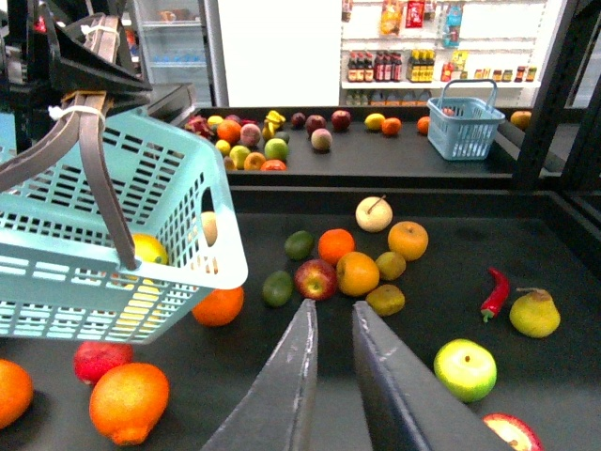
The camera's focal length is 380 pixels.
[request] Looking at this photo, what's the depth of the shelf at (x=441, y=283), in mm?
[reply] I'd estimate 750mm.
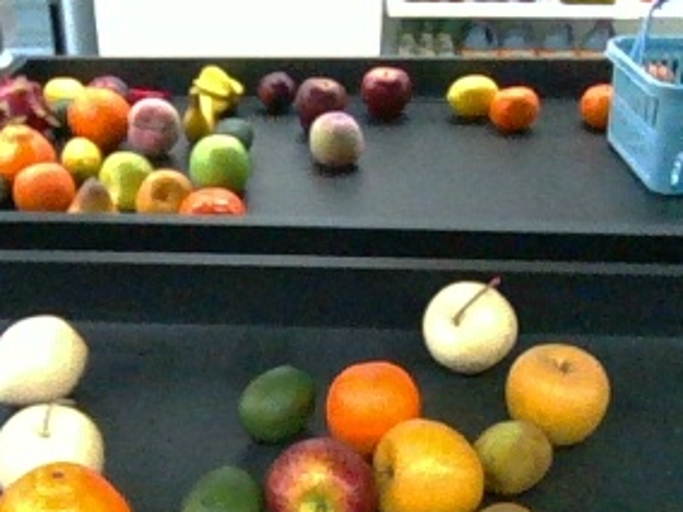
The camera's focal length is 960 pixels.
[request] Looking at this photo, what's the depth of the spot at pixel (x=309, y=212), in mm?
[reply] I'd estimate 1339mm.
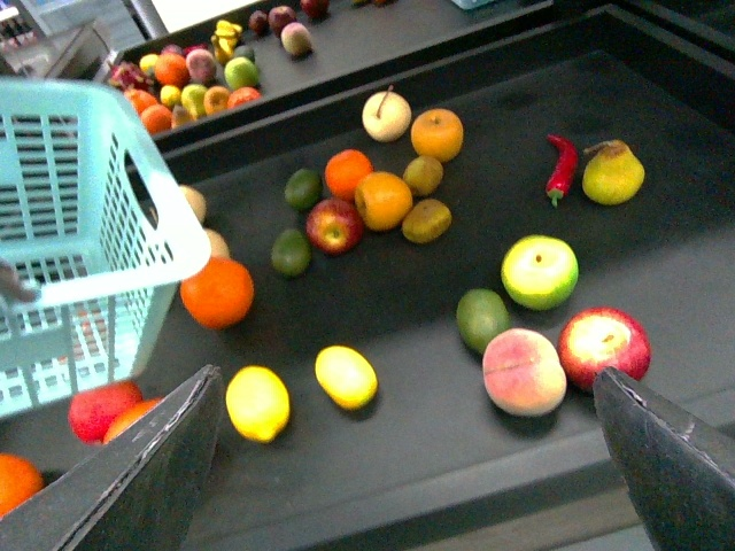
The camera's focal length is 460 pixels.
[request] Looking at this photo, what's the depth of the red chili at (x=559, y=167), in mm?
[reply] I'd estimate 649mm.
